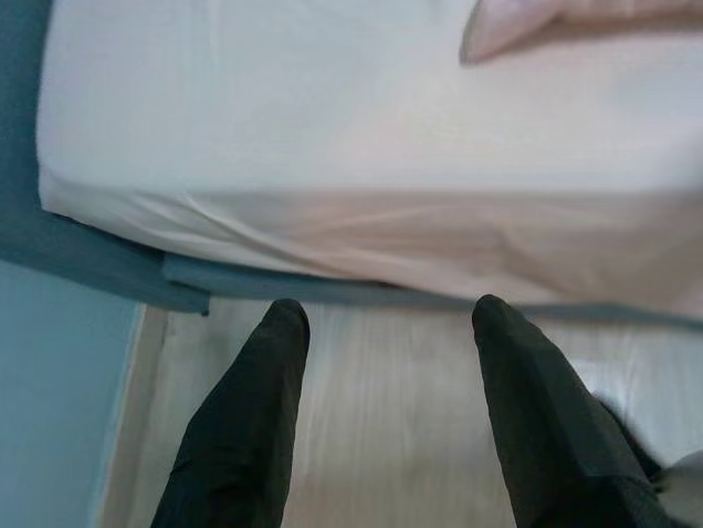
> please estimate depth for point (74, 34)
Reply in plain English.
In this image, the depth of point (74, 34) is roughly 404 millimetres.
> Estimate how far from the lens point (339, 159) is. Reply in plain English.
The distance from the camera to point (339, 159) is 328 millimetres.
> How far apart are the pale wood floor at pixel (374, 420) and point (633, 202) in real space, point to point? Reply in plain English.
The direct distance between the pale wood floor at pixel (374, 420) and point (633, 202) works out to 518 millimetres.
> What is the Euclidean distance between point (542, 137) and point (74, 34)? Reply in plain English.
distance from point (542, 137) to point (74, 34) is roughly 411 millimetres
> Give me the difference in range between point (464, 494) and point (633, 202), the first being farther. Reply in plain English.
The extra depth of point (464, 494) over point (633, 202) is 360 millimetres.
